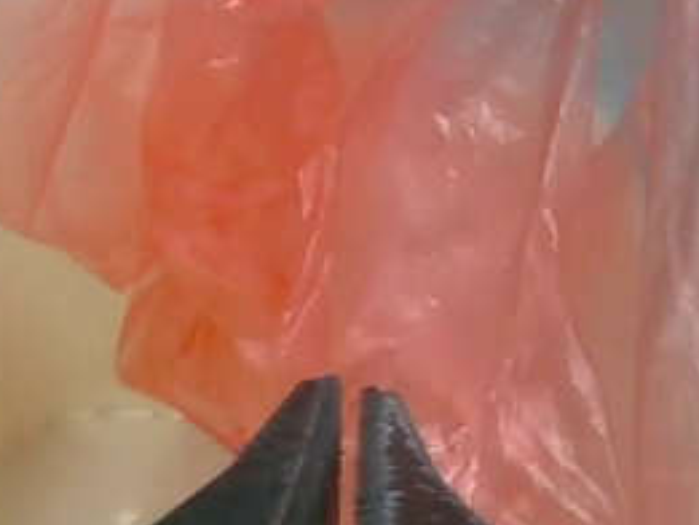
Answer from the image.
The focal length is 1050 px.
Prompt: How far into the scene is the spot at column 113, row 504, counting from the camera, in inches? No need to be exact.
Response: 17 inches

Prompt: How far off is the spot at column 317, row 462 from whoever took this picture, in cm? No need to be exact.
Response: 11 centimetres

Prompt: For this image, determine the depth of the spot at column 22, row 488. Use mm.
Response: 442 millimetres

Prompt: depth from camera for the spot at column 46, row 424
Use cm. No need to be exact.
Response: 45 centimetres

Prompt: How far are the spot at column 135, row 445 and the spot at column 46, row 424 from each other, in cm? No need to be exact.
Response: 4 centimetres

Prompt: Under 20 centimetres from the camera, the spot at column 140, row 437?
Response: No

